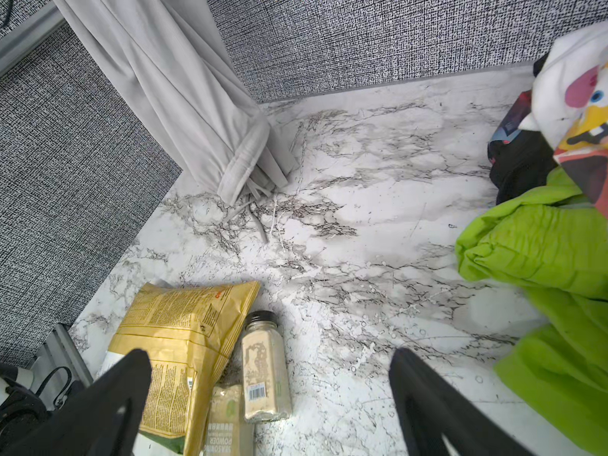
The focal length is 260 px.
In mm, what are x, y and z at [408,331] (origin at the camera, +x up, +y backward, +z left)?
(-104, -296, -109)

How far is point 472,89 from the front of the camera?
434 mm

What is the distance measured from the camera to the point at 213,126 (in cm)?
33.5

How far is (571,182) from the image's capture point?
24.2 centimetres

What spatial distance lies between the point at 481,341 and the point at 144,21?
469 mm

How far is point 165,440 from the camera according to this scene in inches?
11.39

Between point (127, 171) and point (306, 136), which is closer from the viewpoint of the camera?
point (306, 136)

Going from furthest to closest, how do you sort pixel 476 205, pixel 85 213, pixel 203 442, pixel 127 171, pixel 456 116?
pixel 127 171
pixel 85 213
pixel 456 116
pixel 476 205
pixel 203 442

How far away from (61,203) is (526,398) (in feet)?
2.65

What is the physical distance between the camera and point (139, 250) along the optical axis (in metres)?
0.57

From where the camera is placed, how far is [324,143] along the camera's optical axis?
509 millimetres

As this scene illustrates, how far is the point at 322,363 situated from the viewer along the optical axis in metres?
0.31

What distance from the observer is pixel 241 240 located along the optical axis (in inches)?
18.09

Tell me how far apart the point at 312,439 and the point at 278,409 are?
48 millimetres

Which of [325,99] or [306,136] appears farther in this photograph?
[325,99]

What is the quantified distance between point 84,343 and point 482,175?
0.75 meters

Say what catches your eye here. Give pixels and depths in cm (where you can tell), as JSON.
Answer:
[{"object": "bright green garment", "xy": [548, 252], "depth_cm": 23.8}, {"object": "gathered band", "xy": [244, 166]}]

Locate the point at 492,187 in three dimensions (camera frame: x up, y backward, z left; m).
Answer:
(0.048, -0.343, -0.227)
